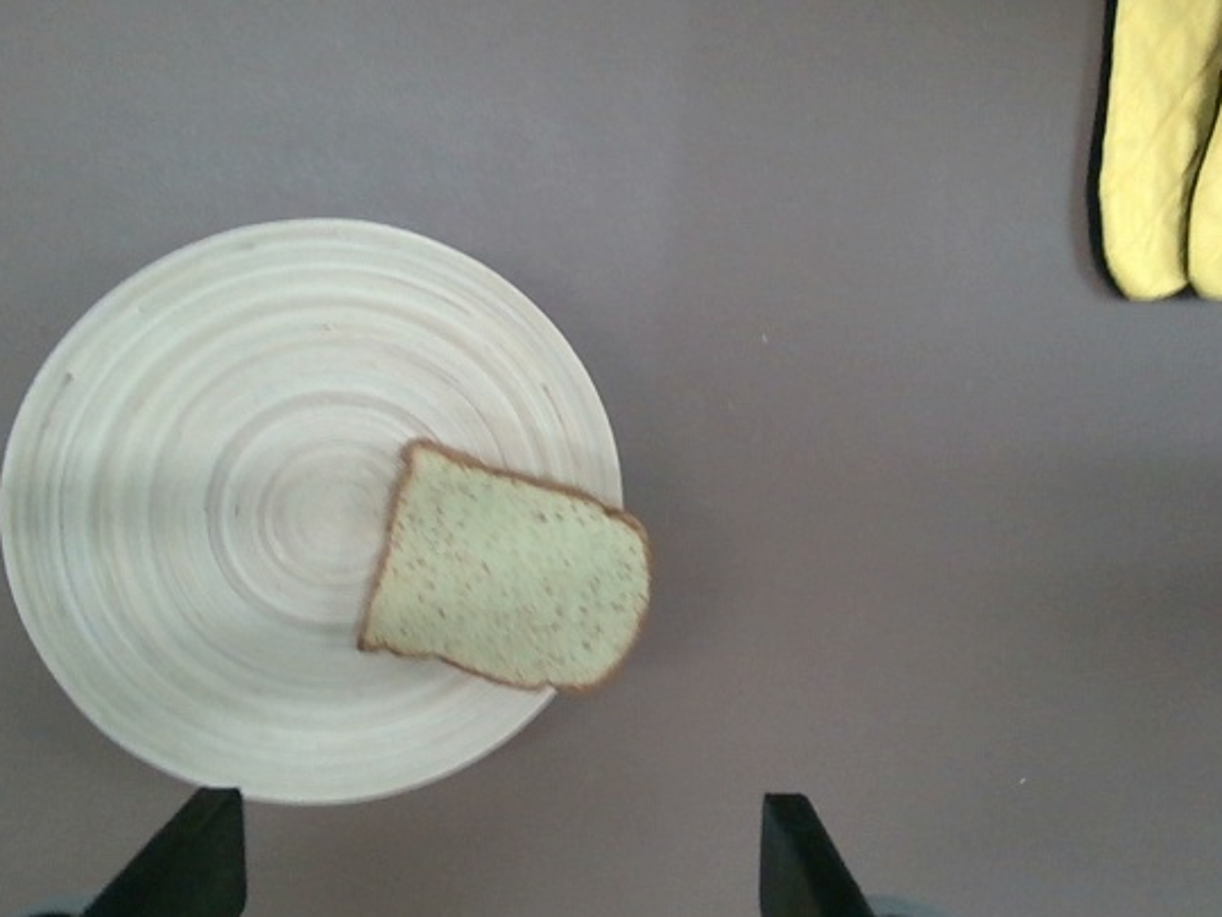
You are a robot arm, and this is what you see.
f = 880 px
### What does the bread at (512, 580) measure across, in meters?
0.140 m

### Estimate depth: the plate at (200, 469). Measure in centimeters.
43.9 cm

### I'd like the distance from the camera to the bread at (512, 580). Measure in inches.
18.1 in

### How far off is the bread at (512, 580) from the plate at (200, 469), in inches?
6.6 in

